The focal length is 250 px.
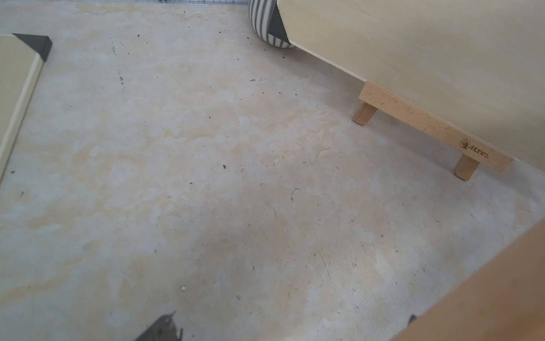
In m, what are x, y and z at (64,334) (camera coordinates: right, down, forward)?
(-0.140, 0.104, 0.174)

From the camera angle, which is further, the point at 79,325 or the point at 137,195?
the point at 137,195

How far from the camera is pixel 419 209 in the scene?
0.284 m

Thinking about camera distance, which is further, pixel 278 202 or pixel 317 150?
pixel 317 150

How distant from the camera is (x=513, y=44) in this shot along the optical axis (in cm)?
23.9

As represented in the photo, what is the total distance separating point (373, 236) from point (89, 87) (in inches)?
13.37

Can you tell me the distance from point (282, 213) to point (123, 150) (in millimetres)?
166

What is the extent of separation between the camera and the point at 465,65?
0.260 metres

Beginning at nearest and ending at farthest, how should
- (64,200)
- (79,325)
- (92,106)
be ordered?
(79,325) < (64,200) < (92,106)

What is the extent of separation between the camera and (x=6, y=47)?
0.290 metres

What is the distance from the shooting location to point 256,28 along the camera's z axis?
0.365 m

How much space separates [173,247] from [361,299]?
17.0 cm

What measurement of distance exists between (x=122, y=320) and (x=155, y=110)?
19.4cm

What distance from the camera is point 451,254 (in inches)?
10.26

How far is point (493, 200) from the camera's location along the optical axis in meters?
0.315

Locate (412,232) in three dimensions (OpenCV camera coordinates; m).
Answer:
(0.154, 0.064, 0.266)

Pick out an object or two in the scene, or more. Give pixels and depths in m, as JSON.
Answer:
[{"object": "striped cup", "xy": [264, 8], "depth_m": 0.340}, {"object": "small easel", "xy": [435, 128], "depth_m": 0.292}]

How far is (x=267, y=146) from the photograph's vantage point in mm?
290
